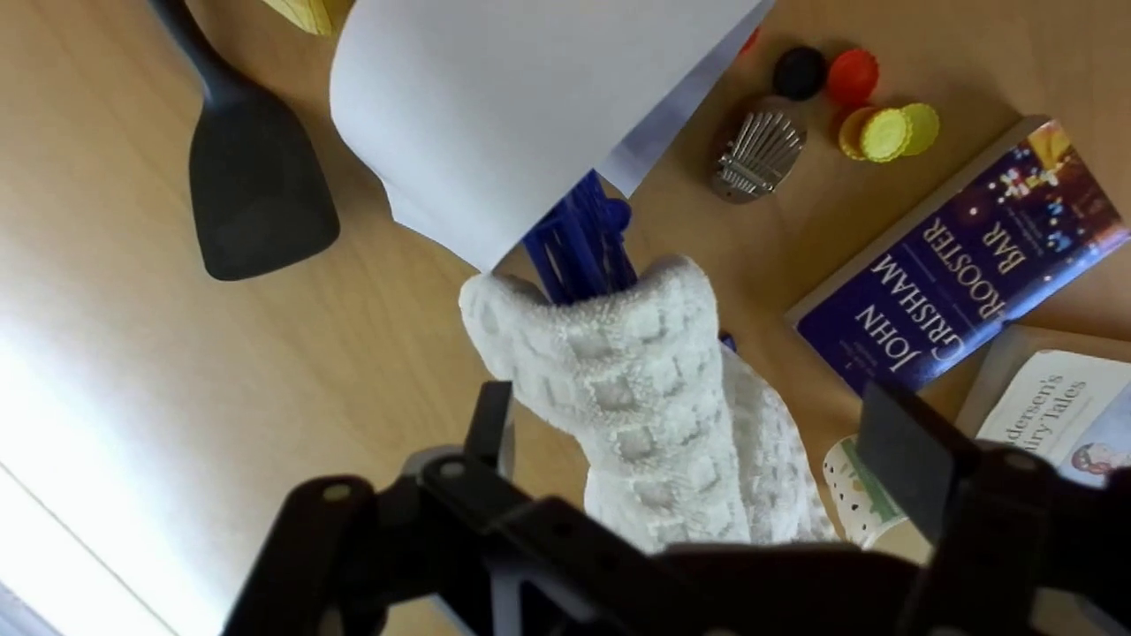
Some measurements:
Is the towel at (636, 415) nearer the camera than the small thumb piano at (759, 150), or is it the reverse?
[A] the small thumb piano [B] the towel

B

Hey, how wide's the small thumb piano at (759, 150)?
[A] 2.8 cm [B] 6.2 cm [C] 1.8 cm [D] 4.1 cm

D

